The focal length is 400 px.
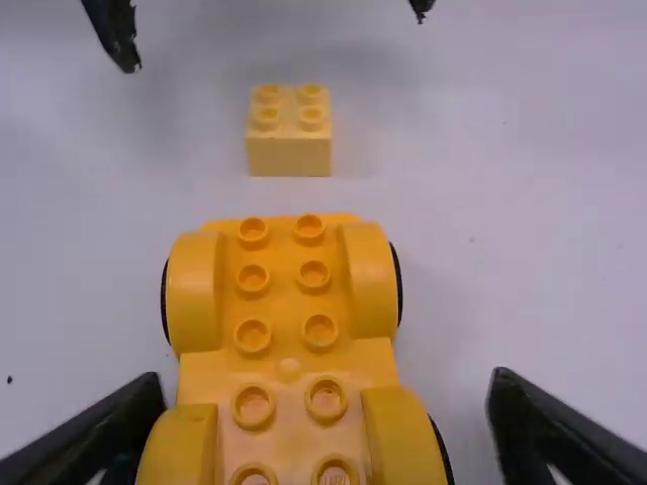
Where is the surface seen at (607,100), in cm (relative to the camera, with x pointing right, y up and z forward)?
(14.3, 7.4, 19.9)

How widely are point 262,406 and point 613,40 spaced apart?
0.29m

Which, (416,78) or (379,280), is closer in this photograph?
(379,280)

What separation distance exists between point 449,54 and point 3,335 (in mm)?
239

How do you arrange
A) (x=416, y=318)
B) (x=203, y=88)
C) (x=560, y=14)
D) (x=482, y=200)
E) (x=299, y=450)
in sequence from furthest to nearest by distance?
(x=560, y=14)
(x=203, y=88)
(x=482, y=200)
(x=416, y=318)
(x=299, y=450)

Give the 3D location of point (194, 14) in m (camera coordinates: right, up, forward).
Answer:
(-0.080, 0.143, 0.241)

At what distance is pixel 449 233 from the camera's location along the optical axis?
14.5 cm

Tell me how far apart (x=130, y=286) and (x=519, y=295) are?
127 mm

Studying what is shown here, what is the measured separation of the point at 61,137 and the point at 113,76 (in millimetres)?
49

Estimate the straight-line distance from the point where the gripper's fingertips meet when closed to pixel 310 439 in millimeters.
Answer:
15

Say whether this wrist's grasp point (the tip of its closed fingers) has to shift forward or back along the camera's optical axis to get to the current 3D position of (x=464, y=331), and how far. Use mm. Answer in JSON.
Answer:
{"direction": "forward", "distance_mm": 27}

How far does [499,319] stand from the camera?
0.12 m

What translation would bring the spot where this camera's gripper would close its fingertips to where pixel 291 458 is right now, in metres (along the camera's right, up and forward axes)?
(-0.007, -0.008, -0.016)

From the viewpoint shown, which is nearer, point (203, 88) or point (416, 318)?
point (416, 318)

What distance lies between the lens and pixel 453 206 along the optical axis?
15.3 centimetres

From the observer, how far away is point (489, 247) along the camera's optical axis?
0.14m

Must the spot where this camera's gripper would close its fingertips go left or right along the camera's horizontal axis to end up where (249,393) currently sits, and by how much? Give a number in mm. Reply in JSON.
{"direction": "left", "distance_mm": 17}

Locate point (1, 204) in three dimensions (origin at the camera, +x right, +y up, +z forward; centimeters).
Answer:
(-12.1, 1.6, 14.7)

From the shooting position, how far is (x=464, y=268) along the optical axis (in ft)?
0.45

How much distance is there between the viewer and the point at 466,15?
0.25 m

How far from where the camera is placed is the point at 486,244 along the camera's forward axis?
0.14 m

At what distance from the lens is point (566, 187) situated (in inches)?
6.34

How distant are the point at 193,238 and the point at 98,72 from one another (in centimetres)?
15.4

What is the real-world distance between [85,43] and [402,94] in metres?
0.18

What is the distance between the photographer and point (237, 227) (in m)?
0.12

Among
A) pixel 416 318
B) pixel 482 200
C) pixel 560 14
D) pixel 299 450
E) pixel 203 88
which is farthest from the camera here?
pixel 560 14

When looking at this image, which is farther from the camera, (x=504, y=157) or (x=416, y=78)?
(x=416, y=78)
